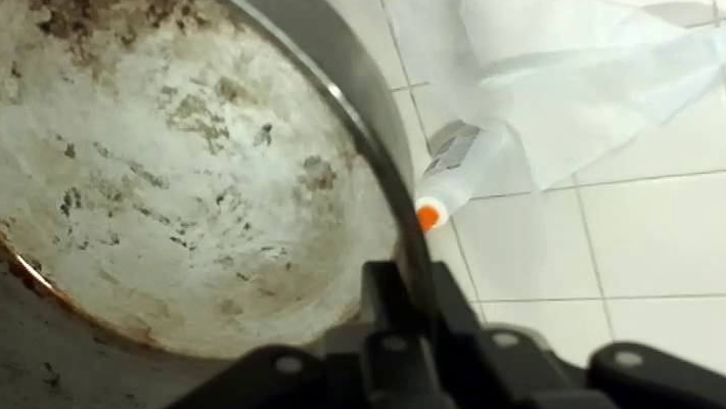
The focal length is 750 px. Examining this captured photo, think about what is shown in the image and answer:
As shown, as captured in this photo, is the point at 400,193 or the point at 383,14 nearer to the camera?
the point at 400,193

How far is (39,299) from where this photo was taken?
0.220 meters

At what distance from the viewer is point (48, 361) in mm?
212

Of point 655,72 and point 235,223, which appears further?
point 655,72

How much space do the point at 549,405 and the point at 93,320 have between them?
16.1cm

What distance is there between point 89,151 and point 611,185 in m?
0.497

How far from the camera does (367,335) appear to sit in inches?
5.25

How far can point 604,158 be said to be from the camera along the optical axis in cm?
60.7

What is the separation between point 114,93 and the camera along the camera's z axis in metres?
0.189

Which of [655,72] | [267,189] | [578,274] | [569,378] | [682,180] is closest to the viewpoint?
[569,378]

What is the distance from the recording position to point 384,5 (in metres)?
0.603

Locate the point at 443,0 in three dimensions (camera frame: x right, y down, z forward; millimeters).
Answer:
(58, -151, 570)

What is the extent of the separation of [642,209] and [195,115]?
1.656ft

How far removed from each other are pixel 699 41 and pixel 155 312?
45.0cm

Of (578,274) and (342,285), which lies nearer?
(342,285)

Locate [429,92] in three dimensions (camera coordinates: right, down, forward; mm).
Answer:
(53, -91, 622)

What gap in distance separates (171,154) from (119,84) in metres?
0.023

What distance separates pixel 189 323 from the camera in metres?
0.222

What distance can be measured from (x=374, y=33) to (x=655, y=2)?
204 millimetres

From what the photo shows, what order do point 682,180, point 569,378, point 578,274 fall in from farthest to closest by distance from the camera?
point 578,274
point 682,180
point 569,378

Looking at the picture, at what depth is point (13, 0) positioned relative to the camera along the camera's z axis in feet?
0.573

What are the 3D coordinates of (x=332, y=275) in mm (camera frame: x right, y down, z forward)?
(-8, 19, 201)

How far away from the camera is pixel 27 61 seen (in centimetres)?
18.6
